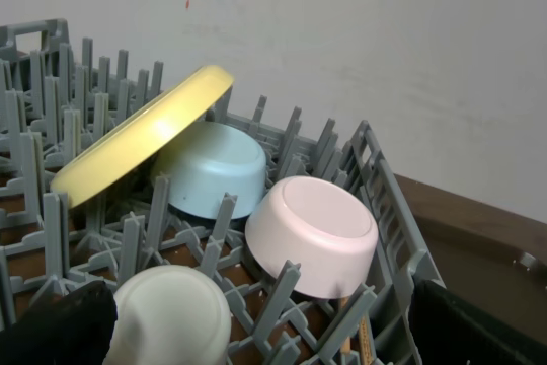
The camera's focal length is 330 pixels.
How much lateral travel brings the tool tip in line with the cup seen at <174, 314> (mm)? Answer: In the left-right direction, the cup seen at <174, 314> is displaced from the claw by 36 mm left.
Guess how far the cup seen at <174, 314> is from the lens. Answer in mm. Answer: Measured from the camera, the cup seen at <174, 314> is 147 mm away.
